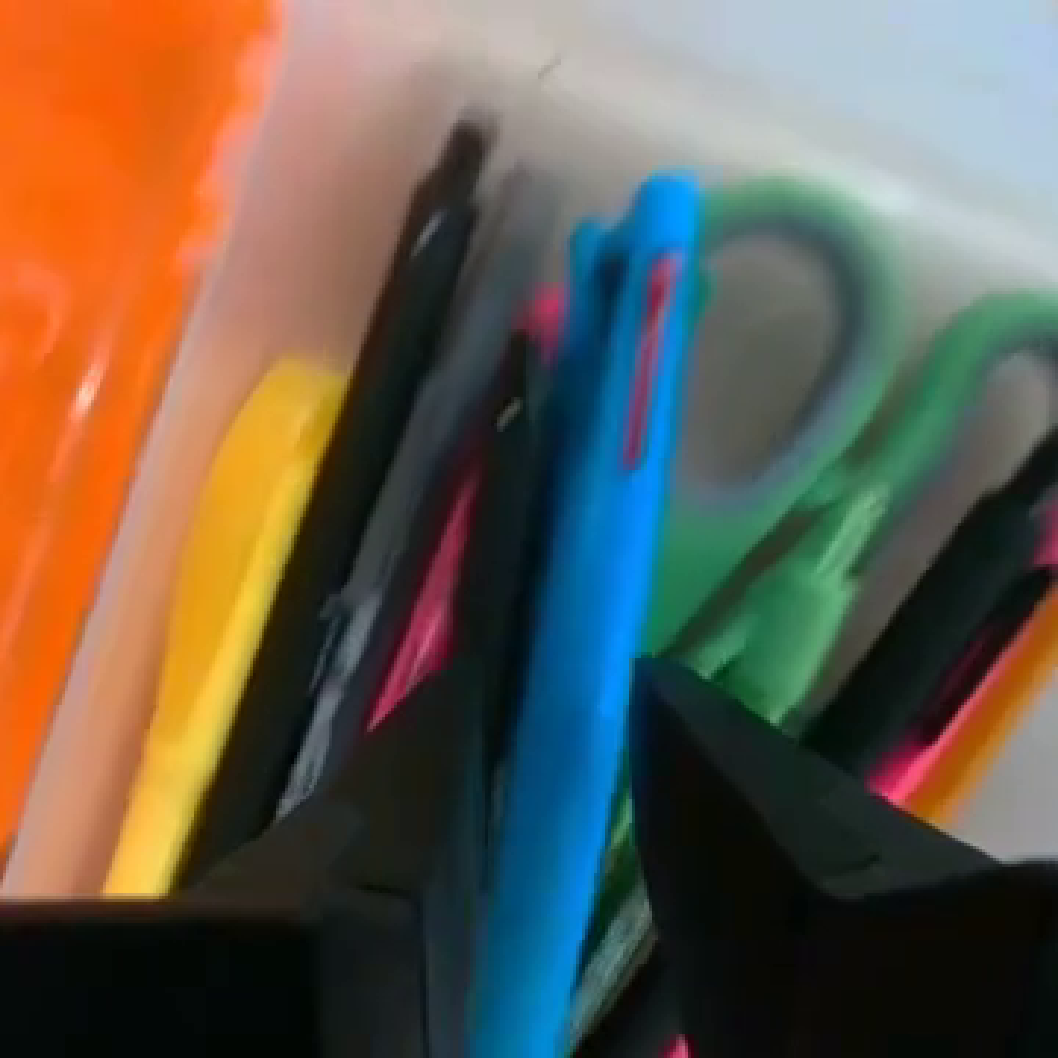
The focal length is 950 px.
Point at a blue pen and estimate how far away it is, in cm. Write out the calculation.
Position in the image: (603, 504)
Edge pixels: (537, 609), (641, 624)
Size in the image = √((641 - 537)² + (624 - 609)²) = 105 px
True size ≈ 1.2 cm
Depth = focal length × true size / size in the image = 950 × 1.2 / 105 = 10.9 cm
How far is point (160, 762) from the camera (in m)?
0.14
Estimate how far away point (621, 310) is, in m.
0.11
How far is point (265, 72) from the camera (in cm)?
13.4
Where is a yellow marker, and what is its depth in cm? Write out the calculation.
Position in the image: (221, 615)
Edge pixels: (167, 611), (256, 641)
Size in the image = √((256 - 167)² + (641 - 611)²) = 94 px
True size ≈ 1.3 cm
Depth = focal length × true size / size in the image = 950 × 1.3 / 94 = 13.1 cm
